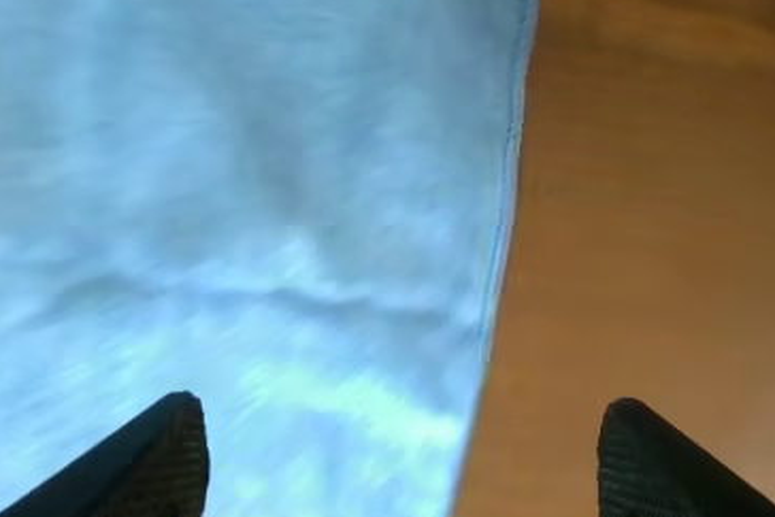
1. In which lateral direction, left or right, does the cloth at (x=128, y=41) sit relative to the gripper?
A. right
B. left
B
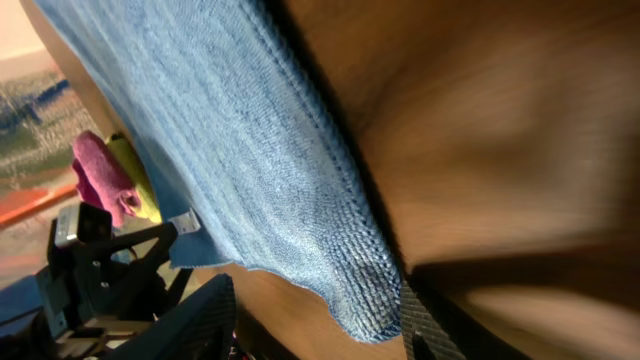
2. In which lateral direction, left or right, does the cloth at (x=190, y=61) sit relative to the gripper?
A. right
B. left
B
